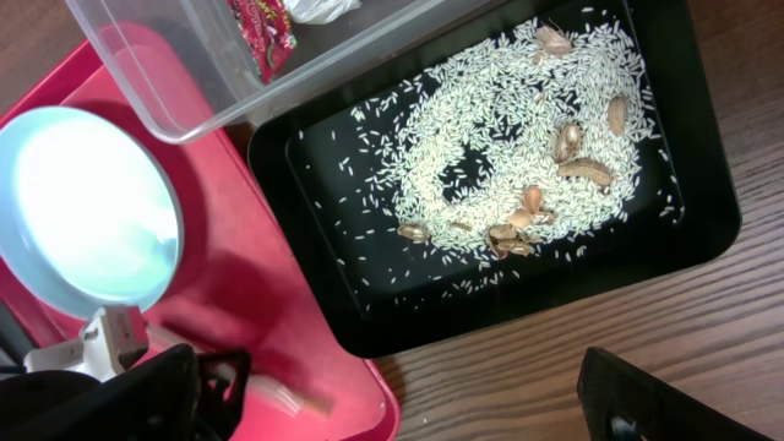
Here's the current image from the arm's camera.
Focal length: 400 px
<question>Is the target, the white plate at pixel (91, 213), left or right of where the fingers are?</question>
<answer>left</answer>
